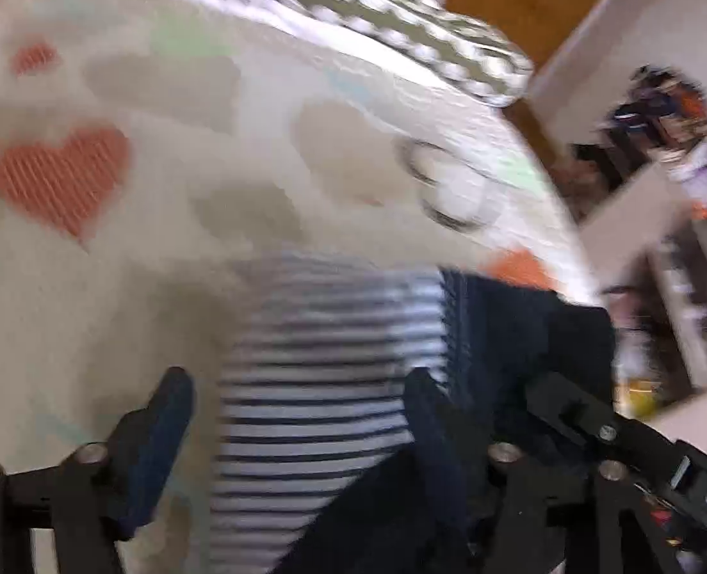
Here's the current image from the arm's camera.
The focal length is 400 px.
(1) Under 5cm from the camera, the spot at pixel (16, 361)? (yes/no)
Solution: no
(2) Quick one: depth of the spot at pixel (191, 106)? Answer in cm.
Solution: 23.5cm
(3) The spot at pixel (485, 190) is less than 68cm from camera, true? (yes/no)
Solution: yes
(4) Is the spot at pixel (202, 72) less than 50cm away from where the picture was taken? (yes/no)
Solution: yes
